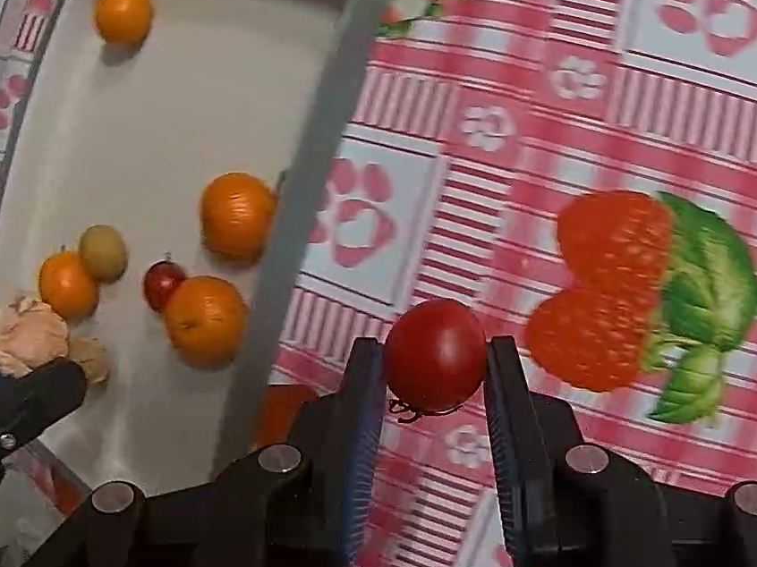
Does the shallow white tray near (x=247, y=74) need moving right or left to be centred horizontally in the frame?
Answer: right
which way does the small red tomato near (x=436, y=349) need to move to get to the shallow white tray near (x=247, y=74)? left or right?
Answer: left
Determine whether the shallow white tray near (x=247, y=74) is down or up from the small red tomato near (x=436, y=349) in the image.
Answer: up
With the gripper fingers opening to 5 cm, is the small red tomato near (x=436, y=349) narrow enough to fit between them? (yes/no)
Answer: yes
Suppose the small red tomato near (x=436, y=349) doesn't move. Would the shallow white tray near (x=247, y=74) have to travel farther from the camera or closer to the camera to reach it?
Answer: closer
